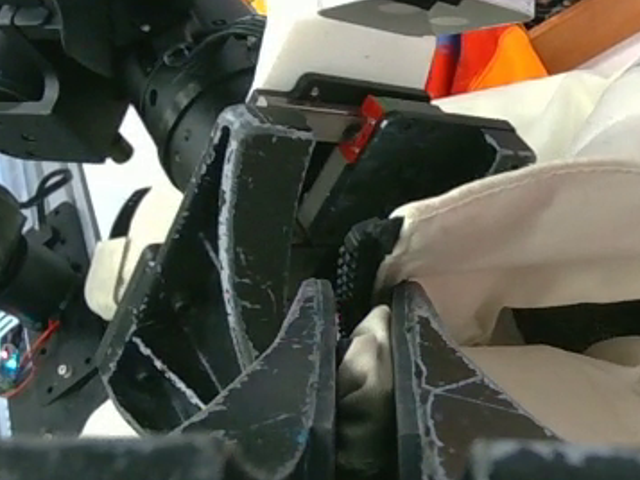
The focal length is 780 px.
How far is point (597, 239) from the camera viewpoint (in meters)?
0.16

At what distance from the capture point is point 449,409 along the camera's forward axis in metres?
0.08

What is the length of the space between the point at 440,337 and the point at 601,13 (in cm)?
44.0

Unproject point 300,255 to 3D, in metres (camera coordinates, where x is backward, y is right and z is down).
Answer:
(-0.213, -0.005, 0.004)

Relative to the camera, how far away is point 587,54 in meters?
0.51

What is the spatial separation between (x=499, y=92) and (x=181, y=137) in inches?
10.18

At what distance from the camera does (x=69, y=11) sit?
0.23 meters

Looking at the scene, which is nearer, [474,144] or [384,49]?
[384,49]

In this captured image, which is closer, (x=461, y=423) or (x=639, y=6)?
(x=461, y=423)

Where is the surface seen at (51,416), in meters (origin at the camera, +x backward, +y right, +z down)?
(-0.624, -0.207, 0.137)

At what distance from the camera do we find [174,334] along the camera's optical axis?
214 millimetres

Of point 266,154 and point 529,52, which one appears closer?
point 266,154

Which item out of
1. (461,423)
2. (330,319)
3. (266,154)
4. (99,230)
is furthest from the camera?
(99,230)

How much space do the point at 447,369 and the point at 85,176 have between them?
712 millimetres

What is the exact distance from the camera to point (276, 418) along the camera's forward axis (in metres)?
0.08

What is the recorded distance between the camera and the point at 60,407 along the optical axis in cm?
62.4

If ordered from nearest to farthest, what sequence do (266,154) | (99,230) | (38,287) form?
(266,154) → (38,287) → (99,230)

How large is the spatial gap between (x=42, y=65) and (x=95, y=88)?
20 millimetres

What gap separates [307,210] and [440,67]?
0.36 meters

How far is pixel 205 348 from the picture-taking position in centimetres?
21.4

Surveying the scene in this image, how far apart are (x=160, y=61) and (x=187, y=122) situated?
2.5 cm

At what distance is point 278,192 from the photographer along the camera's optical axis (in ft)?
0.61

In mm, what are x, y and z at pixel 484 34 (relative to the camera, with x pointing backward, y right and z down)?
(-510, 112, -138)
